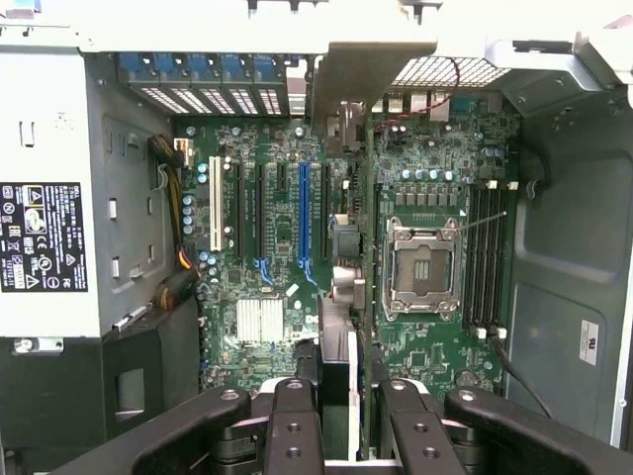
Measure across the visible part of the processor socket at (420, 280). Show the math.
Real size ≈ 8.3 cm
Edges: (420, 311), (422, 227)
Size in the image = √((422 − 420)² + (311 − 227)²) = 84 px
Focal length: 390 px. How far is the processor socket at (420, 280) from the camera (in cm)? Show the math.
Distance from the camera = focal length × real size ÷ size in the image = 390 × 8.3 ÷ 84 = 38.5 cm
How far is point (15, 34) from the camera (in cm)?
21.1
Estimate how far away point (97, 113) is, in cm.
22.8
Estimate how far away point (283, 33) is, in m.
0.21
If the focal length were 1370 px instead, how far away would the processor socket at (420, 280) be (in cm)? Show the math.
Distance from the camera = focal length × real size ÷ size in the image = 1370 × 8.3 ÷ 84 = 135.4 cm
